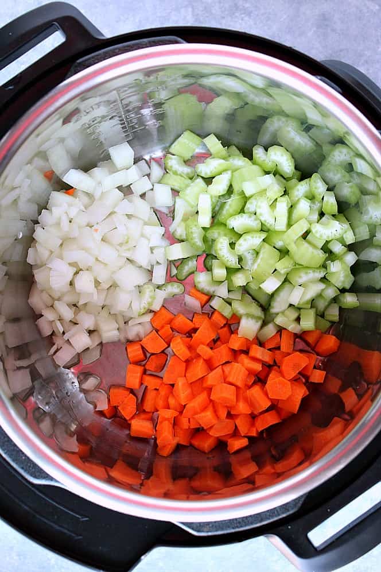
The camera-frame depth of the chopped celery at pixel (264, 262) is 16.0 inches.
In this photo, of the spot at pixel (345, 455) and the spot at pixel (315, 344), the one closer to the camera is the spot at pixel (345, 455).
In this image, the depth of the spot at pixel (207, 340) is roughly 16.4 inches.
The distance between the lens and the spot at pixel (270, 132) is 16.3 inches.
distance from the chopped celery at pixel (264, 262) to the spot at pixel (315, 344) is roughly 2.1 inches
